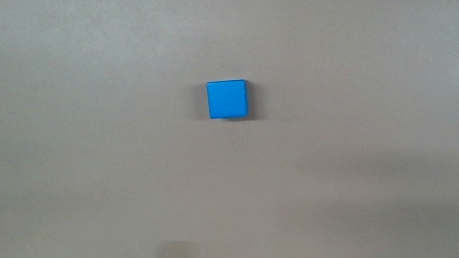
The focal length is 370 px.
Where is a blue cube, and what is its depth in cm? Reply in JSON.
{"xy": [227, 99], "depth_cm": 49.2}
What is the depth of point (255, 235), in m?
0.580
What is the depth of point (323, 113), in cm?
54.5
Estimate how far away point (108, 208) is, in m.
0.570
